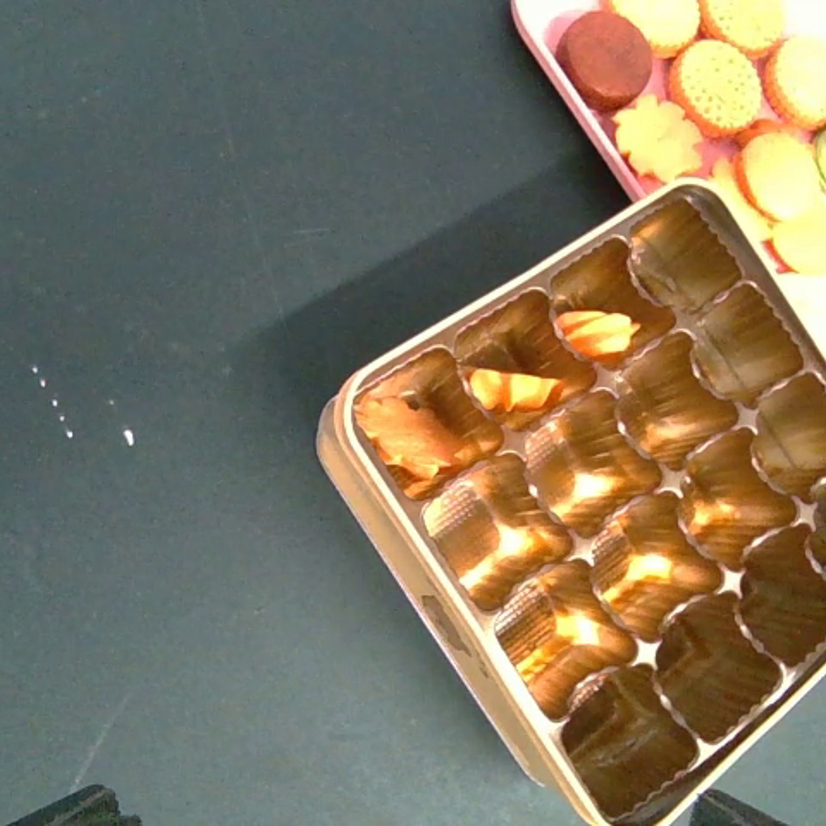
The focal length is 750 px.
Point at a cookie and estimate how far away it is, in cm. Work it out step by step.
Location: (720, 78)
Edges: (684, 51), (751, 121)
Apparent size = √((751 − 684)² + (121 − 51)²) = 97 px
Physical size ≈ 4.6 cm
Distance = focal length × physical size ÷ apparent size = 750 × 4.6 ÷ 97 = 35.6 cm
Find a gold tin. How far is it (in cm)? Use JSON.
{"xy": [499, 537], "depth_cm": 28.1}
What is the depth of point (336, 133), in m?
0.314
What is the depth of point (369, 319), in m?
0.304
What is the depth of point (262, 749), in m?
0.268
